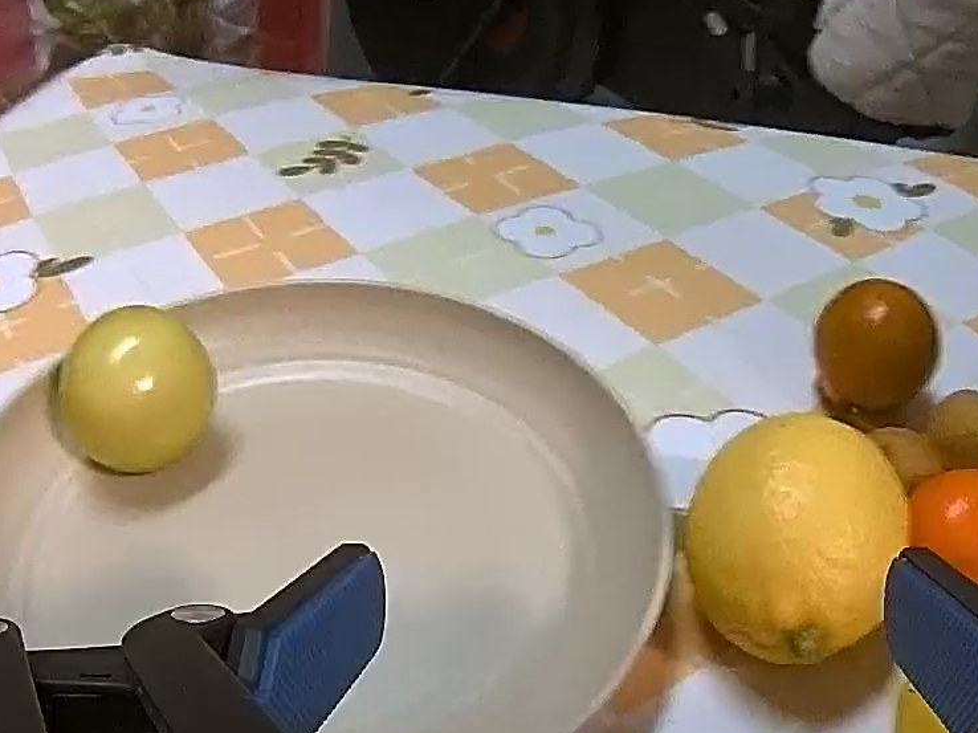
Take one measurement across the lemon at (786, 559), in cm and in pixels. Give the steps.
Real span ≈ 6.1 cm
Edges: (757, 657), (829, 418)
Span in pixels = √((829 − 757)² + (657 − 418)²) = 250 px
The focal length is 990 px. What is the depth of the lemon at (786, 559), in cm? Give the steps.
Distance = focal length × real span ÷ span in pixels = 990 × 6.1 ÷ 250 = 24.2 cm
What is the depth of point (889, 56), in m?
0.829
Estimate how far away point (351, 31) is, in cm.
143.6
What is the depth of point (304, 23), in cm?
109.1
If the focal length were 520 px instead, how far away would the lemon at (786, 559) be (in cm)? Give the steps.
Distance = focal length × real span ÷ span in pixels = 520 × 6.1 ÷ 250 = 12.7 cm
